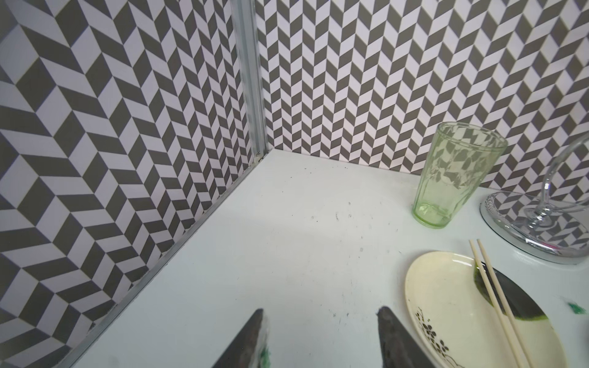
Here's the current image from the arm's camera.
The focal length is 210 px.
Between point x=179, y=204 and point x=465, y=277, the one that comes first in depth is point x=465, y=277.
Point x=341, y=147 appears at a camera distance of 19.8 in.
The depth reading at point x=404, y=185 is 17.8 in.
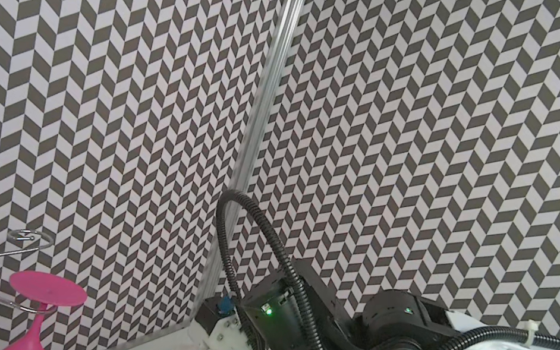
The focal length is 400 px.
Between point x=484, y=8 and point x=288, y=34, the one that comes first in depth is point x=484, y=8.
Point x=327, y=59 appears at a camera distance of 30.9 in.
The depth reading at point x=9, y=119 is 18.7 in.
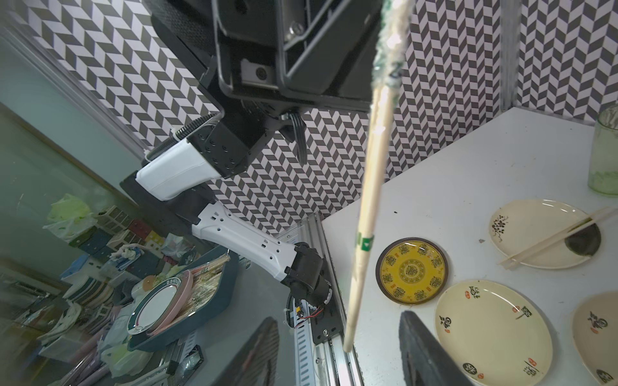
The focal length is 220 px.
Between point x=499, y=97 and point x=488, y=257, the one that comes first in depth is point x=488, y=257.
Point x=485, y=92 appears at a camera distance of 25.8 in.
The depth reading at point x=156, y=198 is 13.2 in.
